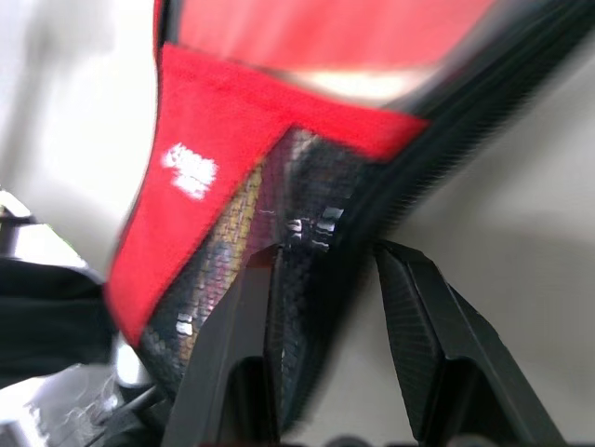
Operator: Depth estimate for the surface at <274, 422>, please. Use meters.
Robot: Along the camera's viewing axis, the surface at <274, 422> is 0.066m out.
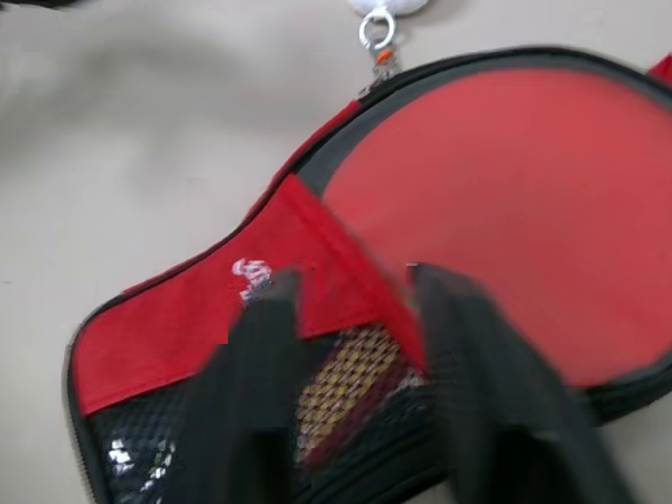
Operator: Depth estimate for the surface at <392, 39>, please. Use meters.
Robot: Along the camera's viewing axis, the surface at <392, 39> is 0.265m out.
